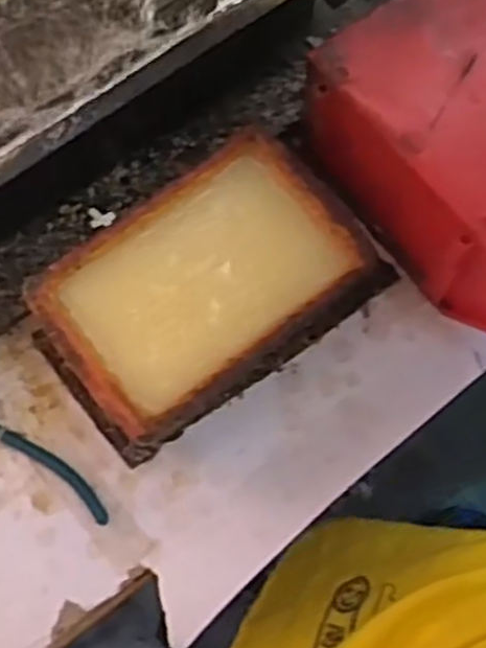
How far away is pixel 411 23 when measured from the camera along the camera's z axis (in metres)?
0.55

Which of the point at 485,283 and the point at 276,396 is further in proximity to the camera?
the point at 276,396

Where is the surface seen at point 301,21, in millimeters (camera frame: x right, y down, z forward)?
(46, -238, 641)

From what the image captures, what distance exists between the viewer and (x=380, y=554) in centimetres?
64.2

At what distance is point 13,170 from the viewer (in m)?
0.56

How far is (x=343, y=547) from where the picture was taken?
672mm

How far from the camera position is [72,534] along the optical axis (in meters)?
0.58

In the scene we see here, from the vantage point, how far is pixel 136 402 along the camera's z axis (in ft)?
1.76

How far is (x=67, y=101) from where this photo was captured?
569 millimetres

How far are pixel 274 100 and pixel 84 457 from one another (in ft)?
1.02

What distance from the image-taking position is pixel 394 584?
604mm

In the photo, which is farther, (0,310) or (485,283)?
(0,310)

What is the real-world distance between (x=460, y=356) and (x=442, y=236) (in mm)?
111

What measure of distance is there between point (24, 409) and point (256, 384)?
163 millimetres

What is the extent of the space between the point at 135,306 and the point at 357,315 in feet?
0.55

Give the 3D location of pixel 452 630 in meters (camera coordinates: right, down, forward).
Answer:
(0.131, 0.191, 0.527)

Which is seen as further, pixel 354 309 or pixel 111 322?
pixel 354 309

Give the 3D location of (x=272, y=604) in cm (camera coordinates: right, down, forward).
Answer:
(2.4, 21.8, 66.4)

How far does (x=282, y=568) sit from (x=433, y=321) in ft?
0.79

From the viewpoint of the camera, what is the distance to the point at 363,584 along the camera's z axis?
2.033 ft

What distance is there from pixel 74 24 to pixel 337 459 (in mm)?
353
